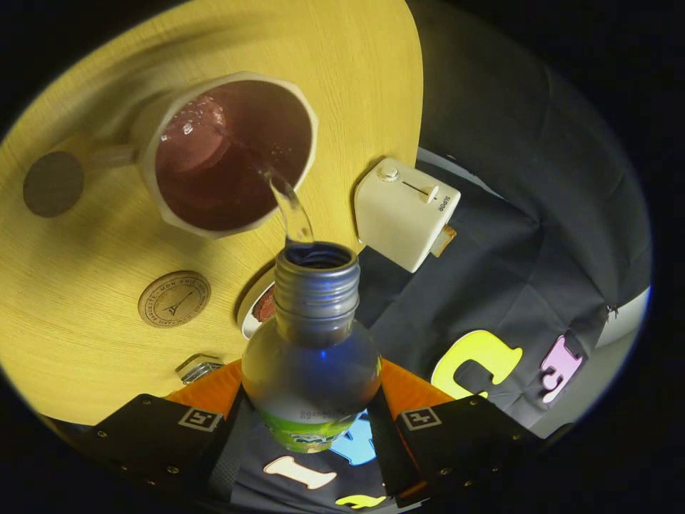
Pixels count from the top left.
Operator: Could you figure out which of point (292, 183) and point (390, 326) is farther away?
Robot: Point (390, 326)
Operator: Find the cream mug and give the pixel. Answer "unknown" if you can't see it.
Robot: (279, 108)
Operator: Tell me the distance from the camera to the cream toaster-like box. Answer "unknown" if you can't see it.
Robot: 33.7 centimeters
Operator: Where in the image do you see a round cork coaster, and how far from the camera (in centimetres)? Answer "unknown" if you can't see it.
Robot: (173, 298), 19.5 centimeters
